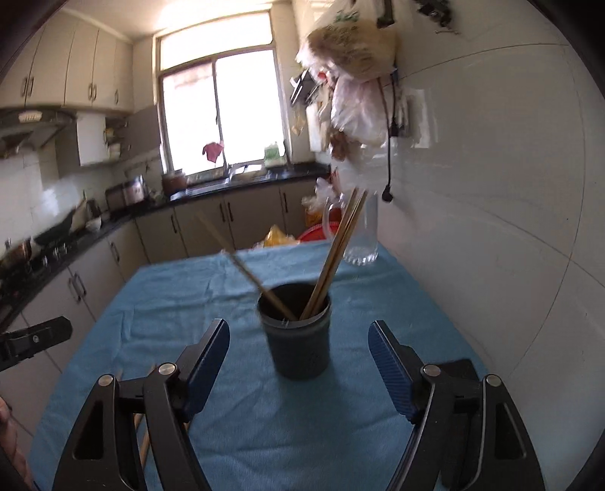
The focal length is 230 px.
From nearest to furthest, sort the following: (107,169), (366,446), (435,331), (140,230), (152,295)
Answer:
1. (366,446)
2. (435,331)
3. (152,295)
4. (140,230)
5. (107,169)

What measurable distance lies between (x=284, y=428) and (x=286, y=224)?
1.402 meters

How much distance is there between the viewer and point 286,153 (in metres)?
1.817

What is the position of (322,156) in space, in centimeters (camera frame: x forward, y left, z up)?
(155.9, -17.8, 76.7)

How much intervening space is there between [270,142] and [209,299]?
177.7cm

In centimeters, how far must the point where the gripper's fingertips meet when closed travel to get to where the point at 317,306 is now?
12.4

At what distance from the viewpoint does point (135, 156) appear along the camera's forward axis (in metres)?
1.615

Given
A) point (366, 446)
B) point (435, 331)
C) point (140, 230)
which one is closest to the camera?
point (366, 446)

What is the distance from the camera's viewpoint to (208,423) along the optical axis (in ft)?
0.678

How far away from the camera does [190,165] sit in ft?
6.043

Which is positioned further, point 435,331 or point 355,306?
point 355,306

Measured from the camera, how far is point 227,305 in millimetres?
415

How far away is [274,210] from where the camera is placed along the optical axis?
4.890 ft

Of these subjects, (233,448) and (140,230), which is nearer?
(233,448)

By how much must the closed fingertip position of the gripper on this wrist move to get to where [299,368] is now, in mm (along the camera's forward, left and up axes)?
(119, -1, -86)

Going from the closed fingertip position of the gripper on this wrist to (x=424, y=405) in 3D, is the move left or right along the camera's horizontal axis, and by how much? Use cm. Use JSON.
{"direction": "right", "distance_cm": 4.0}

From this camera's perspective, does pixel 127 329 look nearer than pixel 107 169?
Yes

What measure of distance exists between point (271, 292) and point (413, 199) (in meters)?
0.492

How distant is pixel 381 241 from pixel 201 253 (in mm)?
1241

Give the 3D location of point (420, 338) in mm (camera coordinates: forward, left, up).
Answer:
(290, -177, -111)

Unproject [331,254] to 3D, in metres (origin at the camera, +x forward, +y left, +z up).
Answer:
(0.245, -0.036, 0.008)

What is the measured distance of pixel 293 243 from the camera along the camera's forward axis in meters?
0.956

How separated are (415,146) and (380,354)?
574 millimetres

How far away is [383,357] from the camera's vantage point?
91 mm

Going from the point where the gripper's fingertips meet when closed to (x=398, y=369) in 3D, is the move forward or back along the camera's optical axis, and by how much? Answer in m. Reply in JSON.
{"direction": "back", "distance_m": 0.054}

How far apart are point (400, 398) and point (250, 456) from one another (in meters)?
0.200

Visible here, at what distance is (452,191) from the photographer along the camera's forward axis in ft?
1.294
